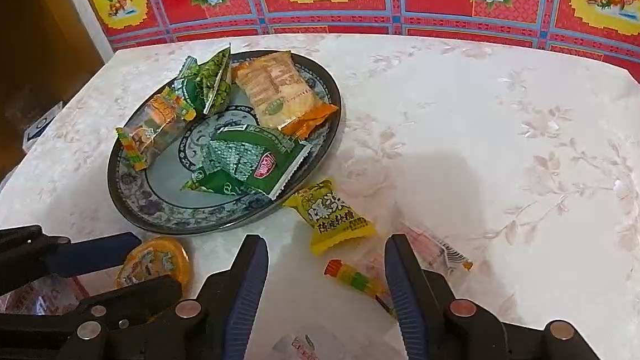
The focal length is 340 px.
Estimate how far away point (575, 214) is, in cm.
15.2
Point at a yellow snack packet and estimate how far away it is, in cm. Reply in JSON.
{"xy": [322, 209], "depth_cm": 16.8}
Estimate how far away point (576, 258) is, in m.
0.136
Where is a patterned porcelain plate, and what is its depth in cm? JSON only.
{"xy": [152, 199], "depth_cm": 20.4}
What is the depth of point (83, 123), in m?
0.301
